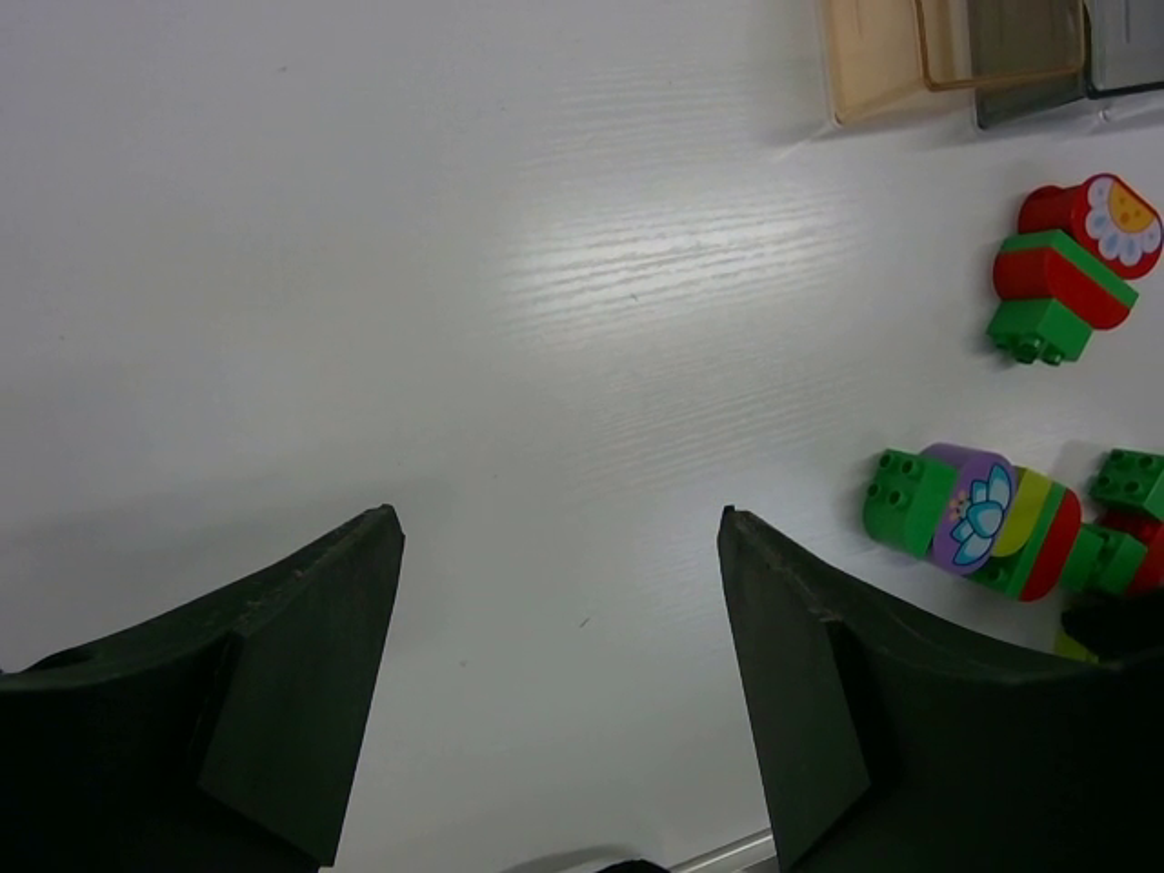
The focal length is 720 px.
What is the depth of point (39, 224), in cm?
25.7
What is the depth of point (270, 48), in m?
0.27
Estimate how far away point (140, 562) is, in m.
0.28
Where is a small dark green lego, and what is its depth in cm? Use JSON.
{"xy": [1130, 482], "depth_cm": 38.8}
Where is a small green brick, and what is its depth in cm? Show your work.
Location: (906, 495)
Opposite edges: (889, 544), (923, 458)
Size in the image = √((923 − 889)² + (544 − 458)²) = 92 px
Real size ≈ 4.6 cm
Distance = focal length × real size ÷ size in the image = 720 × 4.6 ÷ 92 = 36.0 cm
